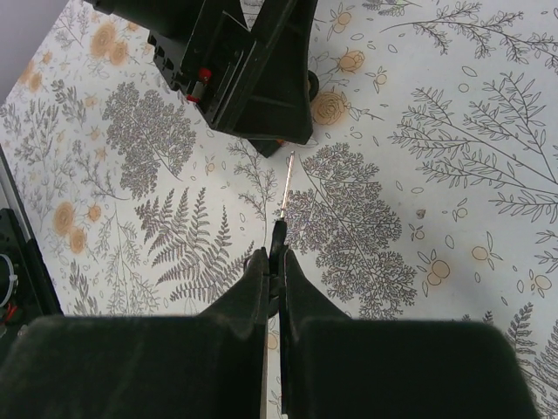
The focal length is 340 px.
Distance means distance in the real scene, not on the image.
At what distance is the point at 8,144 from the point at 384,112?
52.2 centimetres

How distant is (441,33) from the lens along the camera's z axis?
0.763 ft

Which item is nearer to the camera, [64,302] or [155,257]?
[155,257]

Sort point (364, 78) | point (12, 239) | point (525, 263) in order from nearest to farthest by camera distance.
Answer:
point (525, 263)
point (364, 78)
point (12, 239)

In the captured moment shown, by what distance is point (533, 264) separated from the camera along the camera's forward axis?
0.19 m

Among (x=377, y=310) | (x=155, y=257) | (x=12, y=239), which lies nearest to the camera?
(x=377, y=310)

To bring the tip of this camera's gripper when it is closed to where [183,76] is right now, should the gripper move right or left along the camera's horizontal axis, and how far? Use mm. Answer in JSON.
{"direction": "left", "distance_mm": 48}

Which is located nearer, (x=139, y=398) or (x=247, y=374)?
(x=139, y=398)

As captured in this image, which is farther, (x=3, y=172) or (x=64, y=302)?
(x=3, y=172)

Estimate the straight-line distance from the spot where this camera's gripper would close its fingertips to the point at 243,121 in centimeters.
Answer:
8.6

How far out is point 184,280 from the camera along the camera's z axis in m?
0.30

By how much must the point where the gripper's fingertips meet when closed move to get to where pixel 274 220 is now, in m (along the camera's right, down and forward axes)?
(-0.003, -0.014, 0.122)

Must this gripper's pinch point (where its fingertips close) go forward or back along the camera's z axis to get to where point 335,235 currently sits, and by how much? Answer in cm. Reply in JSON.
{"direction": "forward", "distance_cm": 9.8}

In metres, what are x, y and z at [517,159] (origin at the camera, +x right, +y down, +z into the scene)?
(0.142, -0.032, 0.203)

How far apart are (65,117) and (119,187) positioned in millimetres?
152

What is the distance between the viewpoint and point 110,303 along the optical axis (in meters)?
0.34

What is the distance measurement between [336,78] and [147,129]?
203 mm

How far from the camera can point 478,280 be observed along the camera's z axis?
0.666 feet

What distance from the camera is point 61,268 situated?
0.39m

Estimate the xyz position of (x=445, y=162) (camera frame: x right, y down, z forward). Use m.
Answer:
(0.107, -0.033, 0.220)

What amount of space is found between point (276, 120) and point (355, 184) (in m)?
0.07

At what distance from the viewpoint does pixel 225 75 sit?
0.565ft

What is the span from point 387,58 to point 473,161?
97mm

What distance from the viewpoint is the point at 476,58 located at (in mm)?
220

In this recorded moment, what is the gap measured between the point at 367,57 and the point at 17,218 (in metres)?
0.47

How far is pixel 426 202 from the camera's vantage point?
0.22m

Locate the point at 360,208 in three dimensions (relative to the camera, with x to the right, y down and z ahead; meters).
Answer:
(0.057, -0.004, 0.241)
